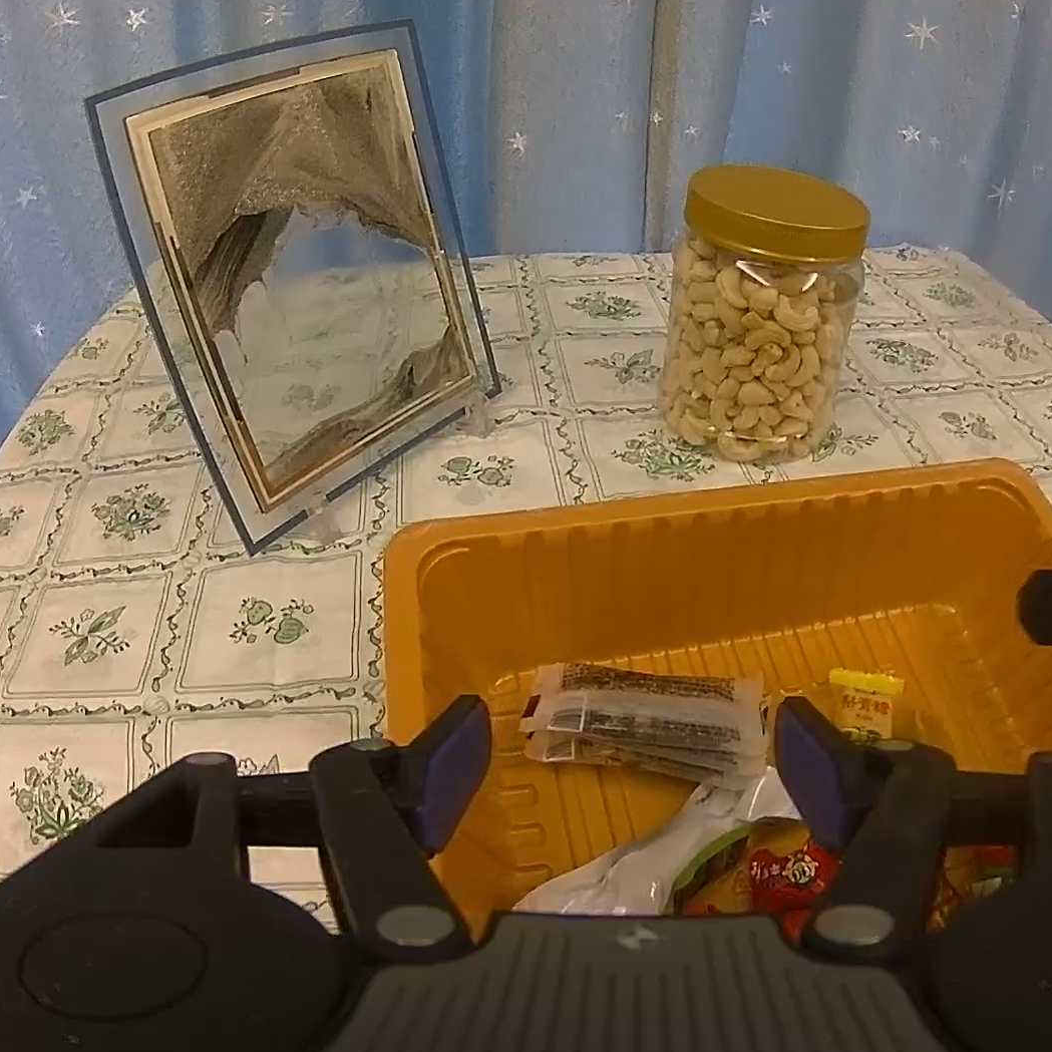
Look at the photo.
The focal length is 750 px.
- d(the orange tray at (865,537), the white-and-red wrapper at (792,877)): 14.1 centimeters.
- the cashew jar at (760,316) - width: 9.2 centimeters.
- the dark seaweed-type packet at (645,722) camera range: 25.6 centimeters.
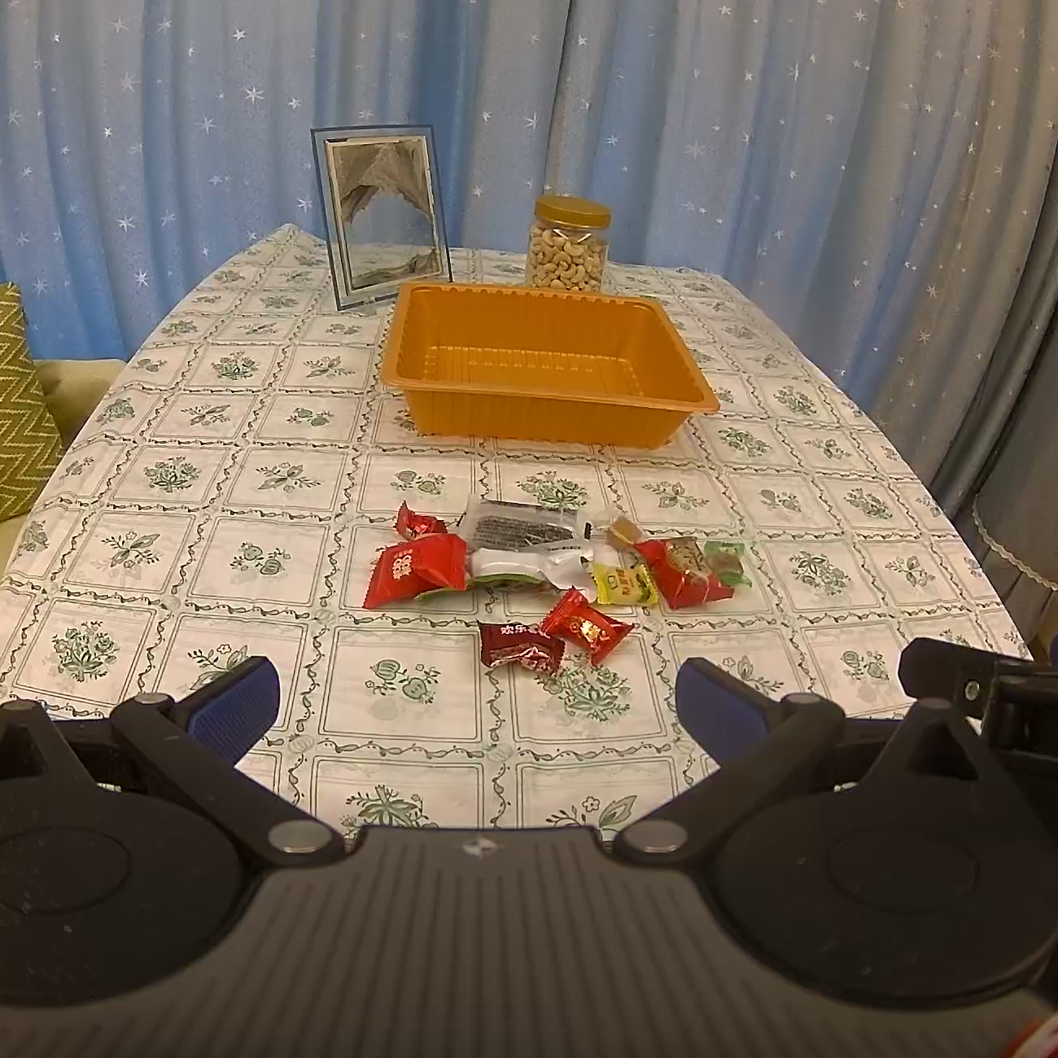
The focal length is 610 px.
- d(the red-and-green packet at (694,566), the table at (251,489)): 31.7 centimeters.
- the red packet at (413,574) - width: 3.1 centimeters.
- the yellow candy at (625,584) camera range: 36.9 centimeters.
